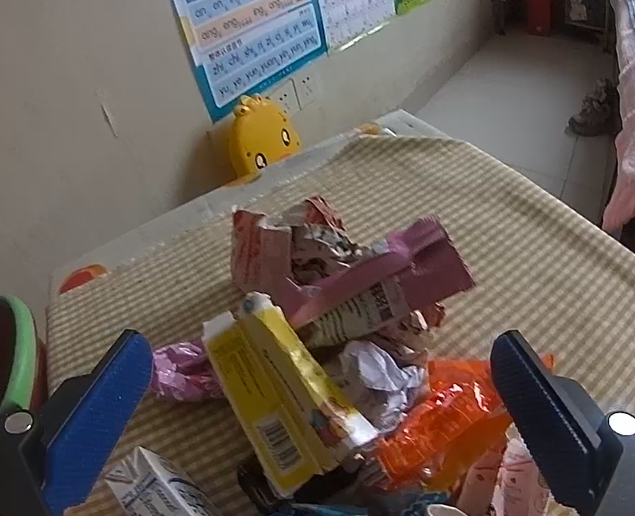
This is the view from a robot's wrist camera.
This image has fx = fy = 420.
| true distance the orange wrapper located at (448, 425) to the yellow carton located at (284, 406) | 9.5 centimeters |
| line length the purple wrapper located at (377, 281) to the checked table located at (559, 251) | 22.1 centimeters |
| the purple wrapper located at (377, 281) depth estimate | 24.0 centimeters |
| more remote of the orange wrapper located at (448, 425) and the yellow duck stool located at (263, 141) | The yellow duck stool |
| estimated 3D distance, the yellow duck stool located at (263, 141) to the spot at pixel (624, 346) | 71.4 centimeters |
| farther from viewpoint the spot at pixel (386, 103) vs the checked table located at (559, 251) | The spot at pixel (386, 103) |
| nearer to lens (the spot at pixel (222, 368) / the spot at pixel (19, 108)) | The spot at pixel (222, 368) |
